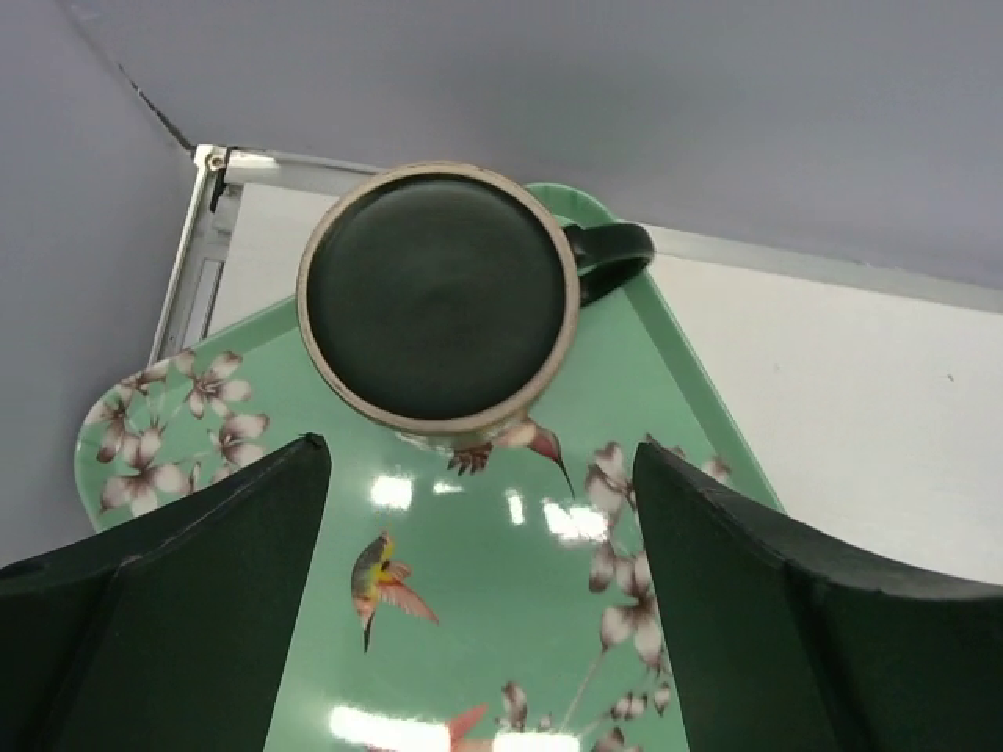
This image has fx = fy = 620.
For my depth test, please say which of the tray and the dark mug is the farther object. The tray.
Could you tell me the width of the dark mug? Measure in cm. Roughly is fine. 10 cm.
